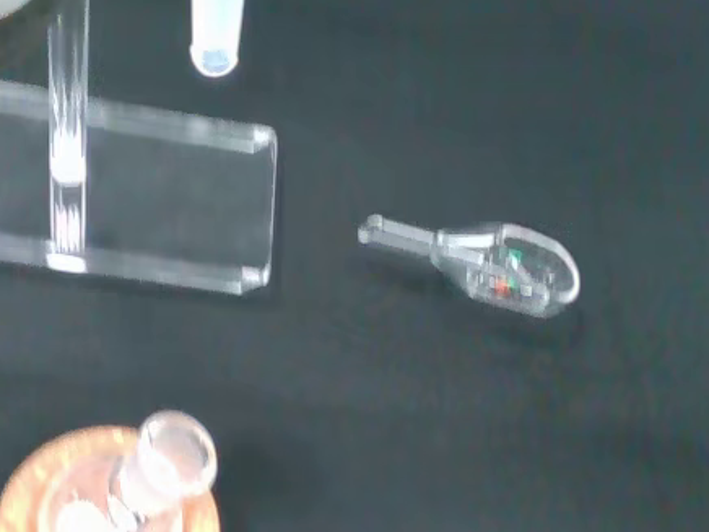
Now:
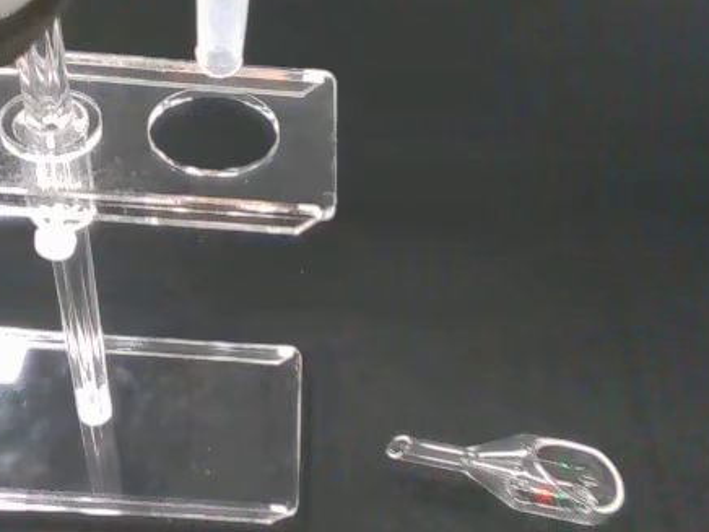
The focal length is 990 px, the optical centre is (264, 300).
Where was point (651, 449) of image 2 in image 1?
[606, 257]
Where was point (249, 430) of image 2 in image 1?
[223, 204]
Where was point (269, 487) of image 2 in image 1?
[241, 254]
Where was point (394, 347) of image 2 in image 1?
[369, 144]
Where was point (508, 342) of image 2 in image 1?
[479, 150]
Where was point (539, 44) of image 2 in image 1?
out of view
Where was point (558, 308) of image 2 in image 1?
[530, 125]
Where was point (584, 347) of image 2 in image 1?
[551, 162]
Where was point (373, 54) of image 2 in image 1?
out of view
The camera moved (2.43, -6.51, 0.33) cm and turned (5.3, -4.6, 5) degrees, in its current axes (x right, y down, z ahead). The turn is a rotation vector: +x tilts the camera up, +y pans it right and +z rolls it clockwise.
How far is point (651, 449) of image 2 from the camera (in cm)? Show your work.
Match in image 1: (606, 257)
Lens distortion: small
Corrected for the turn = (606, 257) rotated by (-5.3, 4.6, -5) degrees = (696, 315)
Parallax in y = 315 − 449 = -134 px
Pixels from centre = 315 − 300 = 15 px
Depth = (focal length × move down − pixels from centre × move ahead) / parallax = (990 × (-6.51) − 15 × 0.33) / (-134) = (-6444.9 − 4.95) / (-134) = -6449.85 / (-134) = 48.1 cm
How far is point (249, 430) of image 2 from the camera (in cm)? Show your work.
Match in image 1: (223, 204)
Lens distortion: small
Corrected for the turn = (223, 204) rotated by (-5.3, 4.6, -5) degrees = (298, 296)
Parallax in y = 296 − 430 = -134 px
Pixels from centre = 296 − 300 = -4 px
Depth = (focal length × move down − pixels from centre × move ahead) / parallax = (990 × (-6.51) − (-4) × 0.33) / (-134) = (-6444.9 − (-1.32)) / (-134) = -6443.58 / (-134) = 48.1 cm
